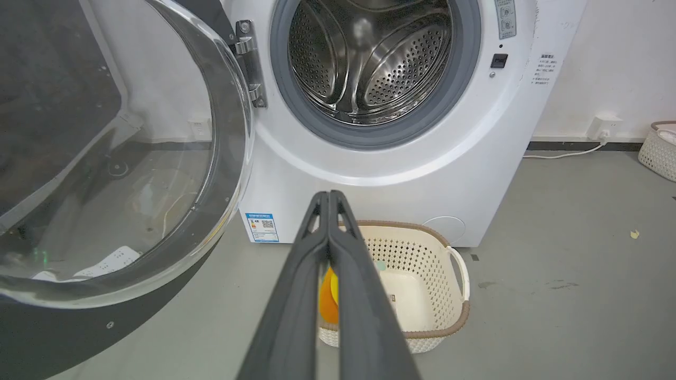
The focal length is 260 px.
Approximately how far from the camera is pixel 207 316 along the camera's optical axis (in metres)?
0.580

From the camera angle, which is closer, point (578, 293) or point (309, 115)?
point (309, 115)

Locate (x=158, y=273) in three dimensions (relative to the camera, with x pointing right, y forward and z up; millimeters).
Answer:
(-177, 255, -90)

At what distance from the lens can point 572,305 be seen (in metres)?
0.556

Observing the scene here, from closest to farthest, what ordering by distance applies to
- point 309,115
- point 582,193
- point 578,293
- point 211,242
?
point 211,242 → point 309,115 → point 578,293 → point 582,193

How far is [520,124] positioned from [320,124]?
1.190 feet

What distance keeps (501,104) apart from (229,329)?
701 mm

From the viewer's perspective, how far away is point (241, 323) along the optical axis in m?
0.564

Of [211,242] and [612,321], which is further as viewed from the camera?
[612,321]

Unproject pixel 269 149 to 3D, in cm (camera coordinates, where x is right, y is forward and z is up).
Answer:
(-13.0, 51.4, 7.0)

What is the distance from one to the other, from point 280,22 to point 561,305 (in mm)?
818

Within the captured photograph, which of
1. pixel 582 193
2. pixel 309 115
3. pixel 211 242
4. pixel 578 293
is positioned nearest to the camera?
pixel 211 242

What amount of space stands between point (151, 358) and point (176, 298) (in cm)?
13.2

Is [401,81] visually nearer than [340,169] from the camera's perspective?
No

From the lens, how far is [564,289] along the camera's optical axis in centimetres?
58.9

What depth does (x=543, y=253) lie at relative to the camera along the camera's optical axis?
67.1cm

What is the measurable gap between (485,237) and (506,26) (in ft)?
1.811

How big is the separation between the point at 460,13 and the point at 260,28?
30.5 centimetres

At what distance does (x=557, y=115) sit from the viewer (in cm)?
96.6

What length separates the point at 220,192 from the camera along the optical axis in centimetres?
32.9

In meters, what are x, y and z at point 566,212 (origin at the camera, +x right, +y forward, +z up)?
(0.728, 0.779, -0.090)

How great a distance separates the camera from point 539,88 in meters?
0.406

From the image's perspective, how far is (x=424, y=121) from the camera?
0.475m
